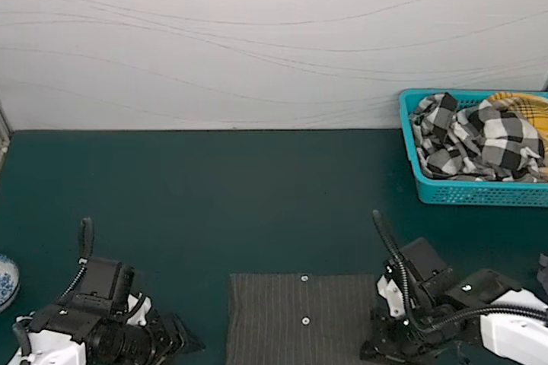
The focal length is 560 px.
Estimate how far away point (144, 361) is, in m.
0.736
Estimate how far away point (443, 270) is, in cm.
68.9
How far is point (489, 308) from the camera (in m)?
0.589
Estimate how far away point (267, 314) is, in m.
0.929
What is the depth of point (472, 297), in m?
0.616
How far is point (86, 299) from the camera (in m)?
0.684
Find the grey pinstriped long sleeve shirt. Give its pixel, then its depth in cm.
(283, 353), 88.1 cm
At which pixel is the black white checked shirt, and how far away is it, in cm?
(487, 140), 105.1 cm
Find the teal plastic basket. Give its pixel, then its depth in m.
(431, 192), 1.072 m
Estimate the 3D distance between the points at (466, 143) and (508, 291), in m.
0.515
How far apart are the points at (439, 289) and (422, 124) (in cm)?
51.3
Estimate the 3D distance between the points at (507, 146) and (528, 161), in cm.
6.4
